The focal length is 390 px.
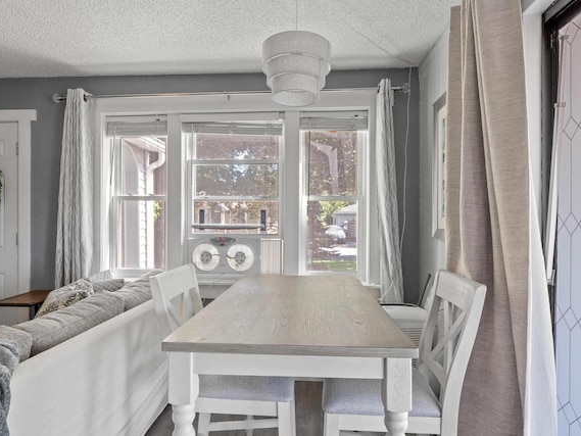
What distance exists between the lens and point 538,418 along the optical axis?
1.37 m

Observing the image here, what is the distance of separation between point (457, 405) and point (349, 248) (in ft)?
6.60

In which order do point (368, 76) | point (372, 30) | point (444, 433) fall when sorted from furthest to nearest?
point (368, 76)
point (372, 30)
point (444, 433)

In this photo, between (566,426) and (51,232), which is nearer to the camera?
(566,426)

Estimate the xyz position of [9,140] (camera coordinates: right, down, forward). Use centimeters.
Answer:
(-247, -68, 339)

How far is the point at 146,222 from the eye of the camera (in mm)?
3488

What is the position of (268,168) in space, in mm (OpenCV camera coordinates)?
(-195, -425, 3360)

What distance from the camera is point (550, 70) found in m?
1.62

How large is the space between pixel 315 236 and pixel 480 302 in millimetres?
2071

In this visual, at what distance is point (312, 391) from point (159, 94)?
2622mm

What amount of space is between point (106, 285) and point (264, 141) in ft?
5.55

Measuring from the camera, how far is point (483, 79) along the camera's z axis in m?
1.51

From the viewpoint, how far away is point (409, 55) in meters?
2.91

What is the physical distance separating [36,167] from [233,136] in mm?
1743

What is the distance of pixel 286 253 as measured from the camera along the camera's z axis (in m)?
3.23

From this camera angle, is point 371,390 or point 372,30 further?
point 372,30

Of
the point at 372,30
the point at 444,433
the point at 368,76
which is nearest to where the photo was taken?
the point at 444,433

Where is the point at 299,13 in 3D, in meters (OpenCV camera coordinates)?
(0.06, -1.23, 2.34)

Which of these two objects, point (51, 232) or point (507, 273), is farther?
point (51, 232)

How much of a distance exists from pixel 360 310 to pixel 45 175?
3120 mm

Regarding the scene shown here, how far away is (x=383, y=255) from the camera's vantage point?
2.94 metres

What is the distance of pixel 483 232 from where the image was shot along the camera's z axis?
1620mm

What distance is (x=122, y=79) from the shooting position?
11.0 feet
